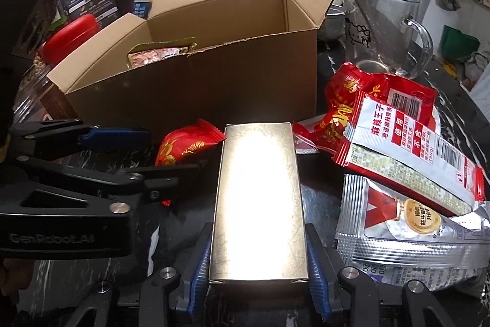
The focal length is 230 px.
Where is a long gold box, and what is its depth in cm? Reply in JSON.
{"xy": [260, 190], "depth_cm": 11.6}
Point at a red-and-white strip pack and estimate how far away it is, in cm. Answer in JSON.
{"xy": [411, 152], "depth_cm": 12.0}
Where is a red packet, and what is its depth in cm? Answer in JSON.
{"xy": [186, 149], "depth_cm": 14.3}
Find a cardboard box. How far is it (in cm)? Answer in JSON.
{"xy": [214, 77], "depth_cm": 15.1}
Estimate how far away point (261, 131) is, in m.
0.142
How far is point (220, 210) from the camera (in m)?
0.111
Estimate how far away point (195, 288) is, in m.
0.072
